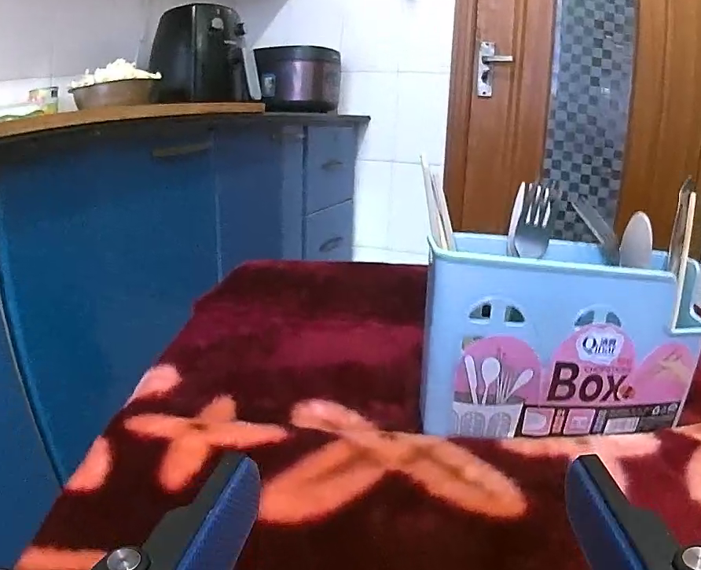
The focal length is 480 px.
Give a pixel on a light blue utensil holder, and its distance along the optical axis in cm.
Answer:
(554, 343), 25.5 cm

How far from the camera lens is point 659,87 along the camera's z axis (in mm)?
1164

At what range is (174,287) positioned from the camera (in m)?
0.802

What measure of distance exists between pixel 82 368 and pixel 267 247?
0.568m

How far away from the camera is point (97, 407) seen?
643 millimetres

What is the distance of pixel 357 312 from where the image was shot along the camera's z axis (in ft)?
1.491

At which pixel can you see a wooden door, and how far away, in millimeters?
(592, 53), 1220 millimeters

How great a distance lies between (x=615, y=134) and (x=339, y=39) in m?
0.931

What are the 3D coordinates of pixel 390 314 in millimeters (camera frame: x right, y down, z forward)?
(37, 28, 447)

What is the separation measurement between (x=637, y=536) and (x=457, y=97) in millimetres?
1498

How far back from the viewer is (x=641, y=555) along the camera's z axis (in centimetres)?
6.3

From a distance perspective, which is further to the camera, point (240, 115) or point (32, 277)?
point (240, 115)

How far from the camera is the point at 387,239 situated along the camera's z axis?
1.632m

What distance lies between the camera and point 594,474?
0.301 feet

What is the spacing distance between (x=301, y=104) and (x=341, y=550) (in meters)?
1.304

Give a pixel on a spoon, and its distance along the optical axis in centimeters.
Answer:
[636,238], 24.2 centimeters

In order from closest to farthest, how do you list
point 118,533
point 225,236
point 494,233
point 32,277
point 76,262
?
point 118,533
point 32,277
point 76,262
point 225,236
point 494,233

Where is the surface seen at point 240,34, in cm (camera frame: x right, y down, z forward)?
(-29.7, -63.8, 110.0)

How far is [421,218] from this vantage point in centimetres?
157.0

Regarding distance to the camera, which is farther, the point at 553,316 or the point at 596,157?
the point at 596,157

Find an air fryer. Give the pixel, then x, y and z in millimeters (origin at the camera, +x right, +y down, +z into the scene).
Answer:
[196, 53], at (-375, -545, 1010)
